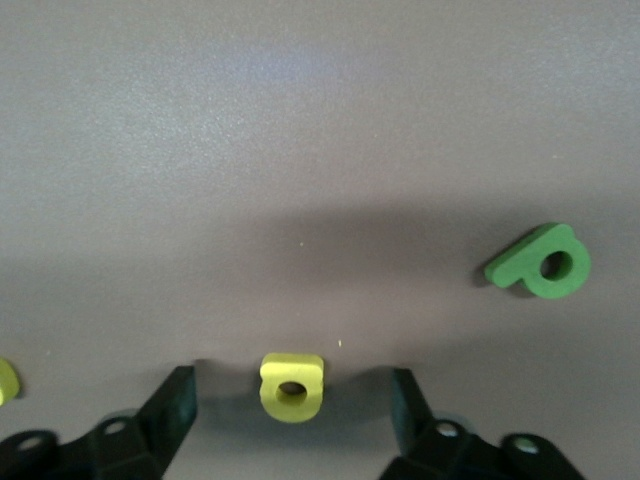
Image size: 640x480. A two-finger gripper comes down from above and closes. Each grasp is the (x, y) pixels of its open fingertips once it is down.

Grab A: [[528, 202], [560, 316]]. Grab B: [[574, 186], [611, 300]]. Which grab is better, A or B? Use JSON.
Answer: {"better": "A", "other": "slips"}

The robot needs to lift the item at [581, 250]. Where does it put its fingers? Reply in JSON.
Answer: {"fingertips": [[502, 218], [570, 317]]}

